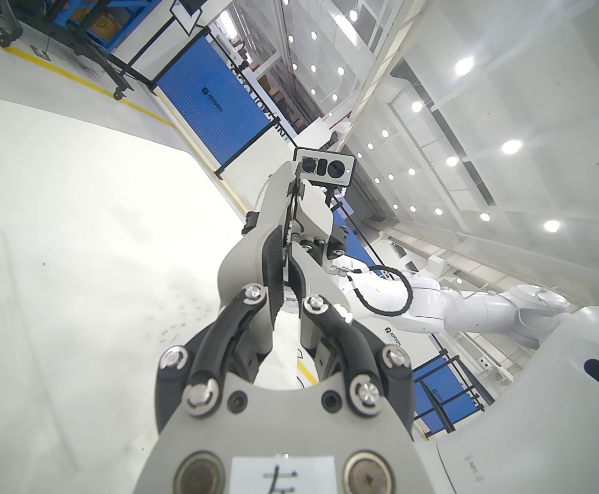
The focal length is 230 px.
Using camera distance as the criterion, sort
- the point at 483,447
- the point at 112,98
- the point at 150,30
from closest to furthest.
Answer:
the point at 483,447
the point at 112,98
the point at 150,30

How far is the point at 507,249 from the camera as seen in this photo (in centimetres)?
440.9

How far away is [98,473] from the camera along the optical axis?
13.5 centimetres

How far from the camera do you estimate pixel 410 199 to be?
6.458m

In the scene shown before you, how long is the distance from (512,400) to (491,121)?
438.9 centimetres

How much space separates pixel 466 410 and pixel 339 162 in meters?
6.411

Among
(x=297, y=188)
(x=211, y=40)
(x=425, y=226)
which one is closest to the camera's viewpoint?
(x=297, y=188)

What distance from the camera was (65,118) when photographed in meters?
0.296

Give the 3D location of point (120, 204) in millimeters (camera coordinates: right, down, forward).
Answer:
(-237, -61, 305)

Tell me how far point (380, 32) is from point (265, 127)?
2.722 metres

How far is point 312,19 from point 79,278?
6.107 m

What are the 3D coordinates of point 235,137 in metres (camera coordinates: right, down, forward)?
(-0.749, -1.498, 3.002)

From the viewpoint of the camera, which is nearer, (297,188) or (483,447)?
(297,188)

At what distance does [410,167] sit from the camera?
5.445 meters

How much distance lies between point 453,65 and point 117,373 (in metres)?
4.661

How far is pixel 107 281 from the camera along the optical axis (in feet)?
0.739

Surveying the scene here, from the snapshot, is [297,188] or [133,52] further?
[133,52]

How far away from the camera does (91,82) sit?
1.687 m

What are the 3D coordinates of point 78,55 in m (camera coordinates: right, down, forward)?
(-1.832, -1.664, 1.707)

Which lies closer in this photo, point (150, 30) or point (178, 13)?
point (178, 13)

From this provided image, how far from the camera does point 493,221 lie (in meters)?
4.371

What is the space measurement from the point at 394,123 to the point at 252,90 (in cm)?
357.5

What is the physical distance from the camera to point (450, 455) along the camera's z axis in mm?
337
